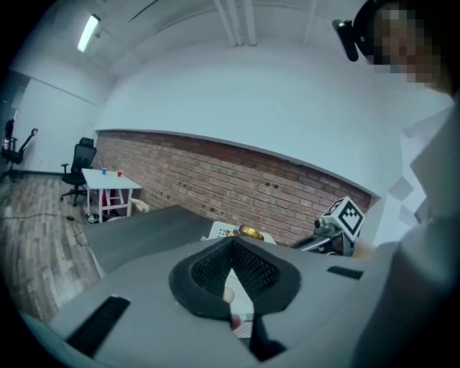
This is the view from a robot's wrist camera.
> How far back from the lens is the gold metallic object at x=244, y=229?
178 mm.
